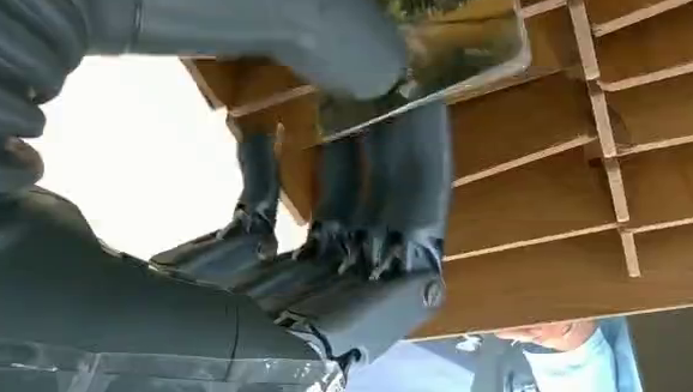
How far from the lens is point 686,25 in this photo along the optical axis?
123 millimetres

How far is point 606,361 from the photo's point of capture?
0.730 meters

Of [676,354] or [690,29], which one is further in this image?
[676,354]

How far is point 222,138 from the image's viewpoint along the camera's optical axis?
1.090 feet

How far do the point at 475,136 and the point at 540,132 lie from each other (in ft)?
0.072

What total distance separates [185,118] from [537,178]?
21.5 cm

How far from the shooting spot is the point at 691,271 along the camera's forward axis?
0.163 metres

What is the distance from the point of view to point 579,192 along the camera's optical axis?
0.552 ft

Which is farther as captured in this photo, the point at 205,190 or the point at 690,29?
the point at 205,190

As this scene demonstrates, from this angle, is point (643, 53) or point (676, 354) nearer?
point (643, 53)

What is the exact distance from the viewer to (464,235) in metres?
0.184

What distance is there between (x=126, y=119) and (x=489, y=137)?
235 mm

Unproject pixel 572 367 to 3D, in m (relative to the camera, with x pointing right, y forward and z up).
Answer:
(0.325, 0.721, -0.247)

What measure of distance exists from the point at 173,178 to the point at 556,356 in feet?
1.944

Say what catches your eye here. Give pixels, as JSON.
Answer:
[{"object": "card", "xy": [445, 19]}]

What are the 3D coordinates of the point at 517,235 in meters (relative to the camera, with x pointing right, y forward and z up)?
(0.058, 0.173, -0.014)

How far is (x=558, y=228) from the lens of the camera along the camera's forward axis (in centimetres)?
16.6

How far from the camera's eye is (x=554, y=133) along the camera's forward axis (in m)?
0.150
